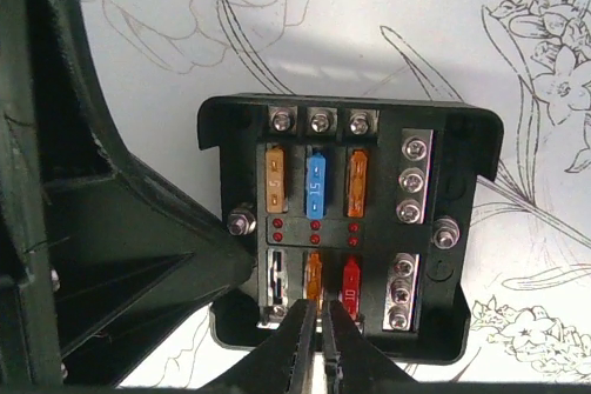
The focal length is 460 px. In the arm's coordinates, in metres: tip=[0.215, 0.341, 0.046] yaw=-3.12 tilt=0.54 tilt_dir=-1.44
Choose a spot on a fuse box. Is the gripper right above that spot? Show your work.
Fuse box: pixel (348, 193)
Going straight down, the gripper lands at: (309, 300)
Offset right in the picture ≈ 0.013 m
Offset up in the picture ≈ 0.036 m
Picture right, in the arm's axes = (cos(yaw), sin(yaw)) = (cos(-3.12), sin(-3.12)) = (-1.000, -0.022)
Picture up, in the arm's axes = (-sin(yaw), cos(yaw)) = (0.022, -1.000)
Move = offset right × picture right + offset up × picture up = 0.013 × (-1.000, -0.022) + 0.036 × (0.022, -1.000) = (-0.012, -0.036) m
Goal = tip + move = (0.215, 0.341) + (-0.012, -0.036) = (0.203, 0.305) m
Length of the move = √((-0.012)² + (-0.036)²) = 0.038 m
Lined up (within 0.02 m)? 0.038 ≥ 0.02, so no
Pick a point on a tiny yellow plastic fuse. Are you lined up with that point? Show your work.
Tiny yellow plastic fuse: pixel (314, 268)
Going straight down, the gripper lands at: (309, 300)
Offset right in the picture ≈ 0.001 m
Offset up in the picture ≈ 0.010 m
Picture right, in the arm's axes = (cos(yaw), sin(yaw)) = (cos(-3.12), sin(-3.12)) = (-1.000, -0.022)
Picture up, in the arm's axes = (-sin(yaw), cos(yaw)) = (0.022, -1.000)
Move = offset right × picture right + offset up × picture up = 0.001 × (-1.000, -0.022) + 0.010 × (0.022, -1.000) = (-0.001, -0.010) m
Goal = tip + move = (0.215, 0.341) + (-0.001, -0.010) = (0.214, 0.331) m
Length of the move = √((-0.001)² + (-0.010)²) = 0.010 m
Lined up (within 0.02 m)? 0.010 < 0.02, so yes
